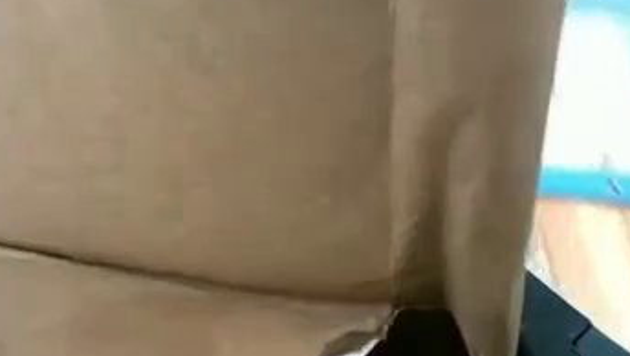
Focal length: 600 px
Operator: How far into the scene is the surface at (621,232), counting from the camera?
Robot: About 46.4 cm.
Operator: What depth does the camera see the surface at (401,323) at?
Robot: About 7.3 cm.
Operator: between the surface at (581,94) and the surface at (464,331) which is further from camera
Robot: The surface at (581,94).
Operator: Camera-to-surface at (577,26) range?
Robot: About 58.0 cm.
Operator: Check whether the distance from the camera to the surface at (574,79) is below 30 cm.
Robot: No.
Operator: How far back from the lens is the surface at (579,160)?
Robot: About 50.3 cm.
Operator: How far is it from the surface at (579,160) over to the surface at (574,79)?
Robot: About 9.4 cm.
